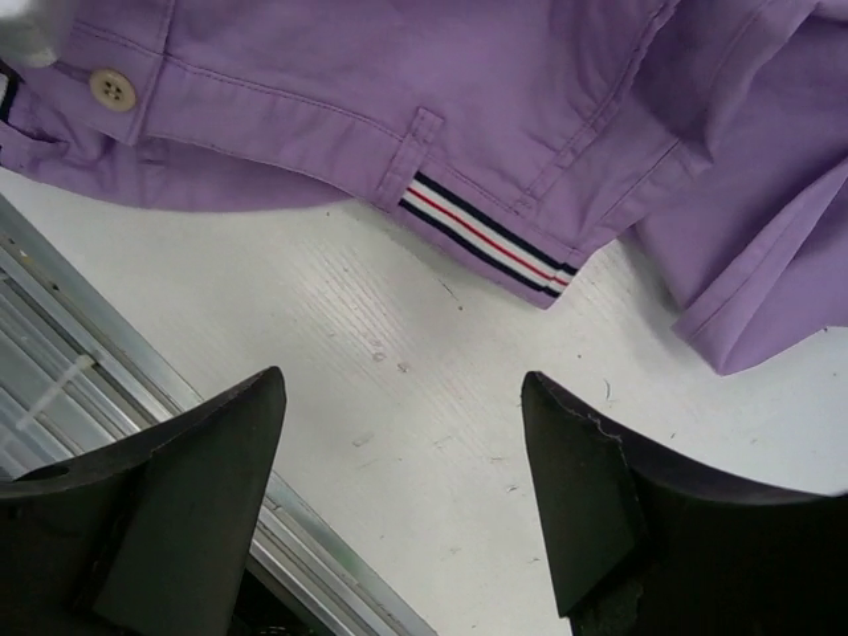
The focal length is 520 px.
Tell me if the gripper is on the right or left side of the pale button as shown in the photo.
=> Right.
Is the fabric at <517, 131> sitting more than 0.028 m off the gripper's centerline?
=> Yep.
